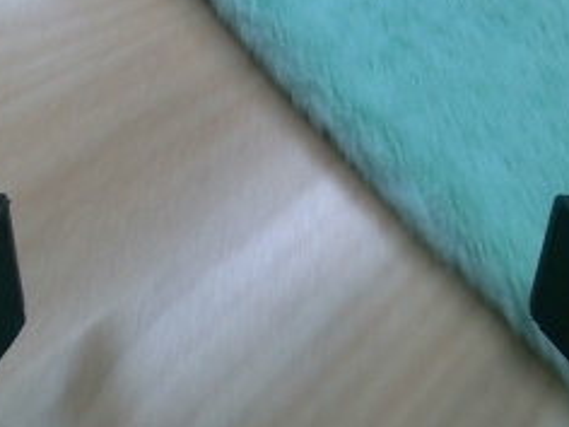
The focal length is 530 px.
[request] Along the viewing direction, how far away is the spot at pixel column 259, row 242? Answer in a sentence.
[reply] The depth of the spot at pixel column 259, row 242 is 0.134 m.
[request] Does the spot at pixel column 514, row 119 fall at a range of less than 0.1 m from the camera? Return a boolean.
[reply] False
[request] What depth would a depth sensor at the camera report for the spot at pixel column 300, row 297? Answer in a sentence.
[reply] The camera is separated from the spot at pixel column 300, row 297 by 0.128 m.
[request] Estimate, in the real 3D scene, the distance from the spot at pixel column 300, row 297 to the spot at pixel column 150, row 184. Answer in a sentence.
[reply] The spot at pixel column 300, row 297 and the spot at pixel column 150, row 184 sit about 0.050 m from each other.
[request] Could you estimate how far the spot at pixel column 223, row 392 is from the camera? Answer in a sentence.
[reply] In camera coordinates, the spot at pixel column 223, row 392 has a depth of 0.117 m.
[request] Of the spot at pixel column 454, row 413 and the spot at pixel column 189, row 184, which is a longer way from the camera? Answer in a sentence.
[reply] Seen from the camera, of the spot at pixel column 454, row 413 and the spot at pixel column 189, row 184 the further one is the spot at pixel column 189, row 184.
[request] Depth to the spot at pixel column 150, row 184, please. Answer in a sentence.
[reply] By my estimate, the spot at pixel column 150, row 184 is 0.139 m from the camera.
